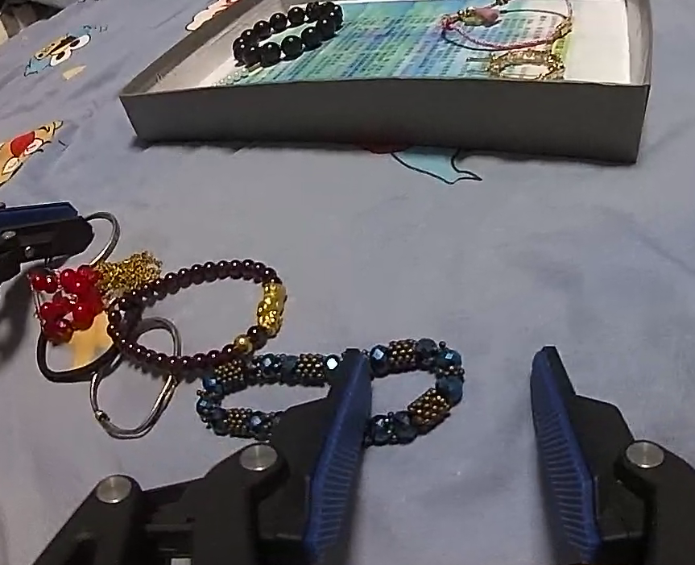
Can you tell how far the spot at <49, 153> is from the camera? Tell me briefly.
Around 31.2 centimeters.

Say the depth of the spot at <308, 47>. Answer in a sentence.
That's 31.2 centimeters.

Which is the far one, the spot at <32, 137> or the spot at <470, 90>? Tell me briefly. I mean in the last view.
Probably the spot at <32, 137>.

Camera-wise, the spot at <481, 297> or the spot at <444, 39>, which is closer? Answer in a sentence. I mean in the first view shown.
The spot at <481, 297> is nearer.

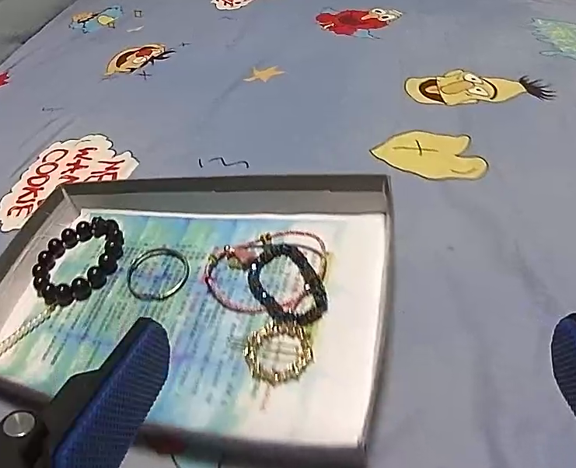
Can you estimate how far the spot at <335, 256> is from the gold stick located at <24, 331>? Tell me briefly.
~24.0 centimeters

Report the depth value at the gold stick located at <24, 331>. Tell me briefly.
Approximately 31.8 centimeters.

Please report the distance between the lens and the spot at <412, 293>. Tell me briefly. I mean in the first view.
About 14.9 centimeters.

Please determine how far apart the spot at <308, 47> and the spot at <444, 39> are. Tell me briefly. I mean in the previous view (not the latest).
roughly 9.6 centimeters

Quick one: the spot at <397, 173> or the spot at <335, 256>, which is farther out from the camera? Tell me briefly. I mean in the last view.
Farther: the spot at <397, 173>

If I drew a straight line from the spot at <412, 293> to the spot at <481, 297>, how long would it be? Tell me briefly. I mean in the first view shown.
Around 2.1 centimeters.

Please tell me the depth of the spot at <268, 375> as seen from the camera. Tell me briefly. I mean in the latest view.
Depth: 26.3 centimeters.

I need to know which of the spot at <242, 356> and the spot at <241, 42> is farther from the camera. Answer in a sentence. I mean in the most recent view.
The spot at <241, 42> is farther.

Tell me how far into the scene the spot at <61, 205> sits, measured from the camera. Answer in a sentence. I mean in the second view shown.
That's 40.1 centimeters.

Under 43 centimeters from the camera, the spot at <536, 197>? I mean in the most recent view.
yep

